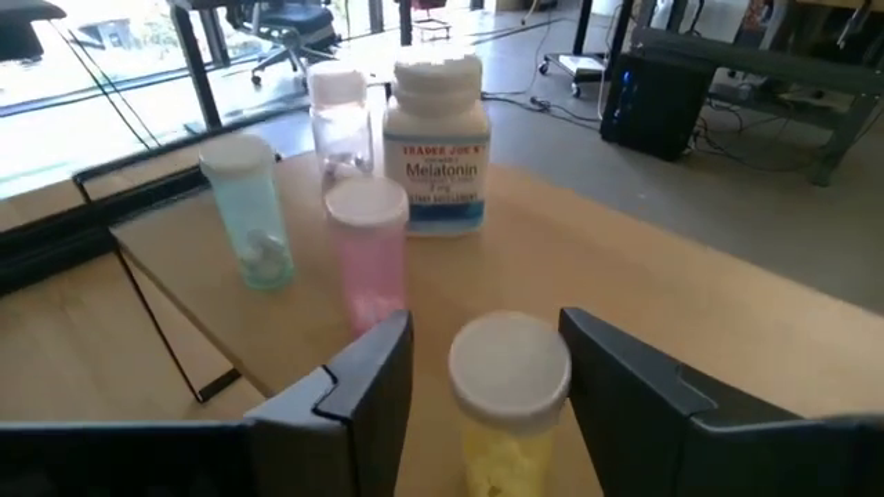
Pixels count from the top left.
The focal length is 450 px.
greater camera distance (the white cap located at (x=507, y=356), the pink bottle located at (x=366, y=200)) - the pink bottle
